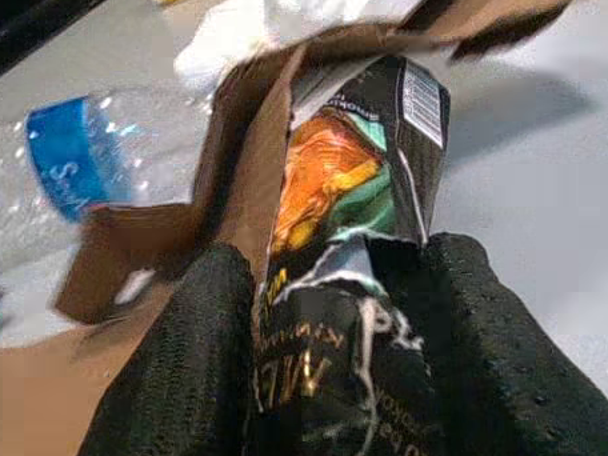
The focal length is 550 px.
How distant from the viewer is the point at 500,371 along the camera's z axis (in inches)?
2.51

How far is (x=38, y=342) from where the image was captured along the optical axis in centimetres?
17.6

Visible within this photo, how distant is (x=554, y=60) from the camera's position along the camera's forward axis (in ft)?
0.644

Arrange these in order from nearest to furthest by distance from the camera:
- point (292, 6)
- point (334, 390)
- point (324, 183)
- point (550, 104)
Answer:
point (334, 390), point (324, 183), point (550, 104), point (292, 6)

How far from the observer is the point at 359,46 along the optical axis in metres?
0.129

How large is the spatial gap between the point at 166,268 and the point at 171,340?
0.346 feet

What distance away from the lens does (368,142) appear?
0.100 metres

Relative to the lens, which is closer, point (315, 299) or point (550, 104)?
point (315, 299)

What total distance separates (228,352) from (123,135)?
0.534ft

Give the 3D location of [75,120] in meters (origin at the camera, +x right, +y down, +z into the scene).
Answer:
(-0.092, -0.043, 0.213)

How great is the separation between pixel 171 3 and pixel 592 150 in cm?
51.2

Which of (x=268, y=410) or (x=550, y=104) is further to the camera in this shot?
(x=550, y=104)

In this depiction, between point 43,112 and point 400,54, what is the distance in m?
0.156

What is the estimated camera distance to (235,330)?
0.251ft

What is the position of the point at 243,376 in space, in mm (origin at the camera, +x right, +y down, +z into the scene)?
(-8, 20, 74)

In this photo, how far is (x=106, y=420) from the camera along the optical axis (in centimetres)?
6.3

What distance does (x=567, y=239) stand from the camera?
0.439 feet

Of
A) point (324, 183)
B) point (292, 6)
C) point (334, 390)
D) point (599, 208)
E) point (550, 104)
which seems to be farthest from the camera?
point (292, 6)

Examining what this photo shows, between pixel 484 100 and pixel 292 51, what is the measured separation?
8.9 cm

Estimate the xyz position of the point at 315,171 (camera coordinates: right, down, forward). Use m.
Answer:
(0.002, -0.010, 0.092)

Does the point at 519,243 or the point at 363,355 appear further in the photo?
the point at 519,243

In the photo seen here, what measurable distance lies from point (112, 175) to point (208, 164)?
75mm

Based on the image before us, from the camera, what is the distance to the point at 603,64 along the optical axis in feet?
0.607
